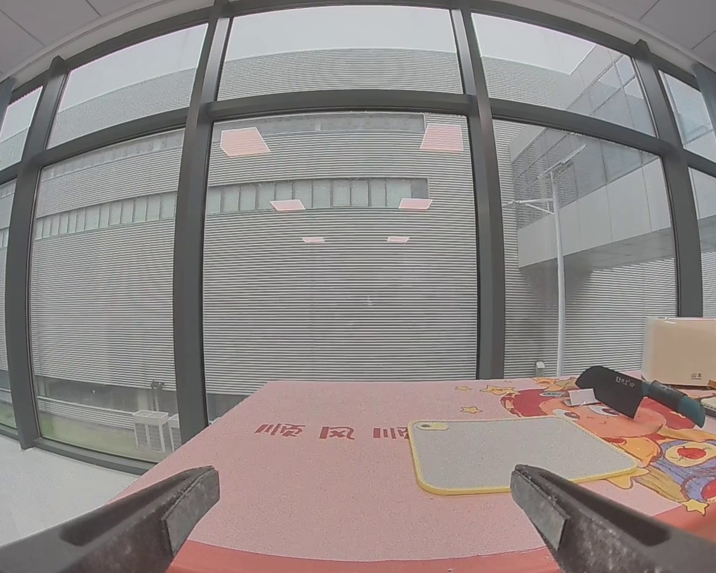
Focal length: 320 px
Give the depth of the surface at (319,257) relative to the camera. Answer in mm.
It's roughly 1560 millimetres from the lens.
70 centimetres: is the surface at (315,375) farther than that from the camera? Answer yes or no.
Yes.
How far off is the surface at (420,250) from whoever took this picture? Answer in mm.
It's 1554 millimetres away.
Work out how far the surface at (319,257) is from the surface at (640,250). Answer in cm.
Best guess: 188.7 centimetres.
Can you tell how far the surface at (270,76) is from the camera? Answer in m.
About 1.622 metres.
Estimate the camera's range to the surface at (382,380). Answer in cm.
150.4 centimetres or so.
